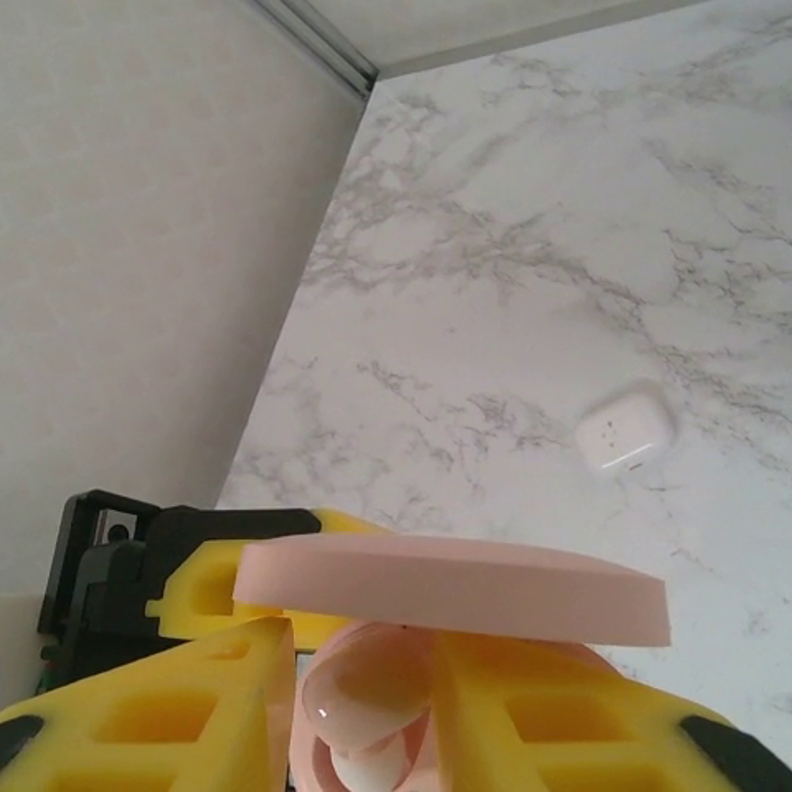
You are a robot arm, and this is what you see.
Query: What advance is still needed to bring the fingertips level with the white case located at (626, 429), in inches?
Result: 11.4
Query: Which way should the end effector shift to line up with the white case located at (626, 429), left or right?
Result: right
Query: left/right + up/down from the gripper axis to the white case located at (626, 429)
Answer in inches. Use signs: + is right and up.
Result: 6.4, -4.8
